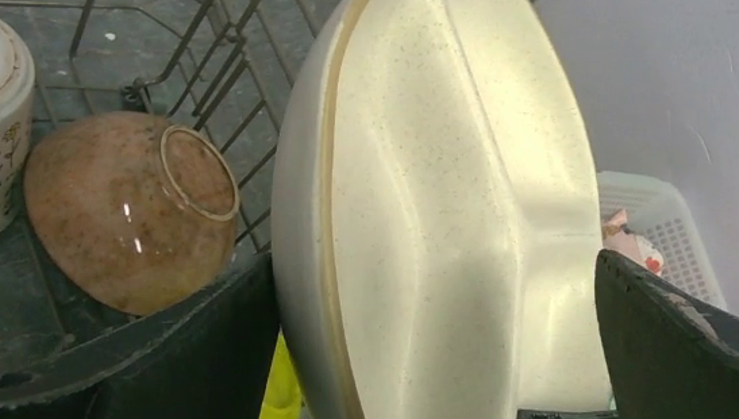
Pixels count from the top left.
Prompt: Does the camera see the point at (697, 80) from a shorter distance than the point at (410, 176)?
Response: No.

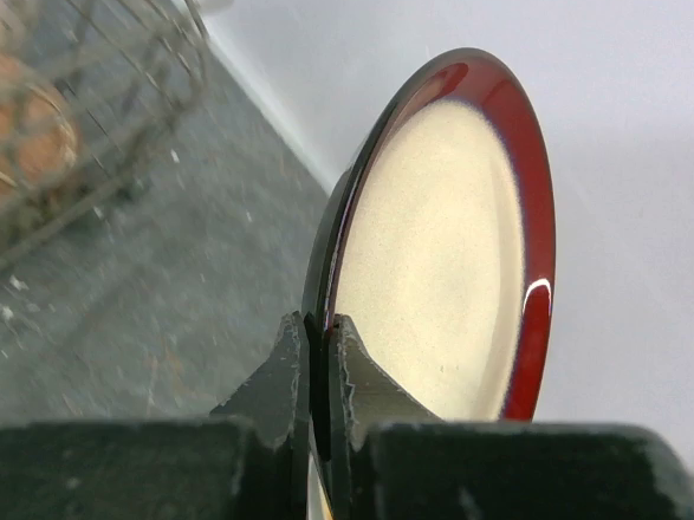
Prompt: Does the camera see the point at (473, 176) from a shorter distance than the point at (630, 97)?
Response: Yes.

